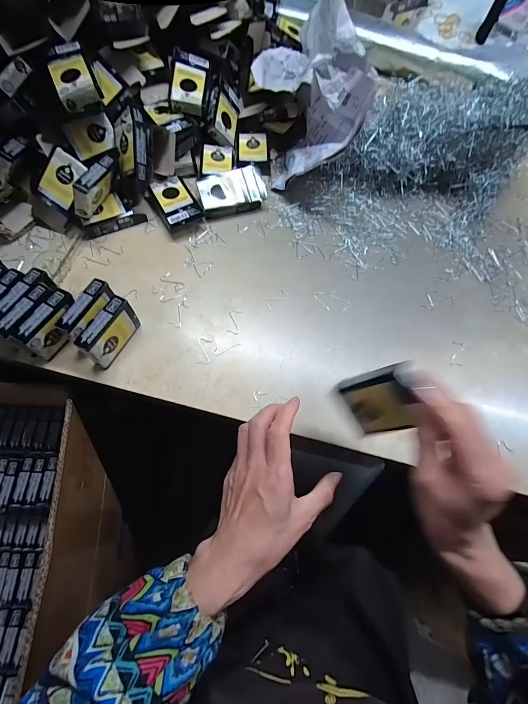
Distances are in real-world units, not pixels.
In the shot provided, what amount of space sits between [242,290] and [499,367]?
0.342 metres

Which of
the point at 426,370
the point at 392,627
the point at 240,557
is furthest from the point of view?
the point at 392,627

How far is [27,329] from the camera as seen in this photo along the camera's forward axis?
331 millimetres

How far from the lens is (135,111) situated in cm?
44.7

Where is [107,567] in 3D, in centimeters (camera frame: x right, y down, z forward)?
(-26.1, 35.7, 50.9)

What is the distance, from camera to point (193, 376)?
14.89 inches

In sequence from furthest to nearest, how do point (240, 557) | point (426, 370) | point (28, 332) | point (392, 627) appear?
1. point (392, 627)
2. point (426, 370)
3. point (28, 332)
4. point (240, 557)

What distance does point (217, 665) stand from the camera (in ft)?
1.079

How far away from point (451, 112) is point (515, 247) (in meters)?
0.215

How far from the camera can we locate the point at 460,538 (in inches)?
9.58

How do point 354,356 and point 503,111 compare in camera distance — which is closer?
point 354,356

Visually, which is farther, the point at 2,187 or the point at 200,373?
the point at 2,187

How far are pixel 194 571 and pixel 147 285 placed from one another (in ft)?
1.102

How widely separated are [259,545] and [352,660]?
29.7 cm

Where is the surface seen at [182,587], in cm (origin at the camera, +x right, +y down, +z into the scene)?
(-6.6, 18.8, 24.7)

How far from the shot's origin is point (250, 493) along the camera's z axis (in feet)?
0.882

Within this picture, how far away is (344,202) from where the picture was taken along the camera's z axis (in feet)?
1.667

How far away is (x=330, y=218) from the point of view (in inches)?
19.45

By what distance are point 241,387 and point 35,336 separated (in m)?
0.235

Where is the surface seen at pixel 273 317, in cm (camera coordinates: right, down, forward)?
(1.2, -4.6, 42.0)

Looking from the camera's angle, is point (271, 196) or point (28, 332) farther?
point (271, 196)

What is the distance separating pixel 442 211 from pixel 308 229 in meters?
0.221

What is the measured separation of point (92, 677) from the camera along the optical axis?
214 mm
